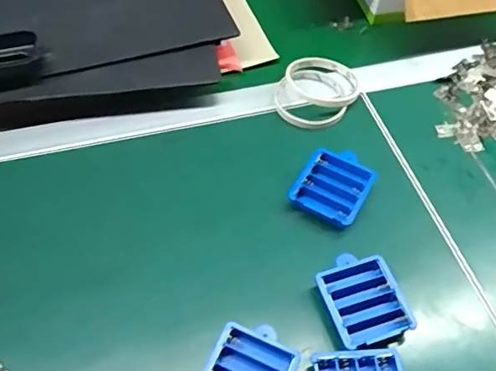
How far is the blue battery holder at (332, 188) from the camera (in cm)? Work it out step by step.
Endpoints: (347, 153), (313, 215)
Physical size ~ 7.0 cm
Apparent size = sqrt((347 - 313)**2 + (215 - 153)**2) = 71 px
Focal length ~ 530 px
Depth = focal length * physical size / apparent size = 530 * 7.0 / 71 = 52.3 cm
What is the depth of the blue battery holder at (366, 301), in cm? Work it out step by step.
Endpoints: (342, 254), (383, 341)
Physical size ~ 8.2 cm
Apparent size = sqrt((383 - 342)**2 + (341 - 254)**2) = 96 px
Depth = focal length * physical size / apparent size = 530 * 8.2 / 96 = 45.3 cm
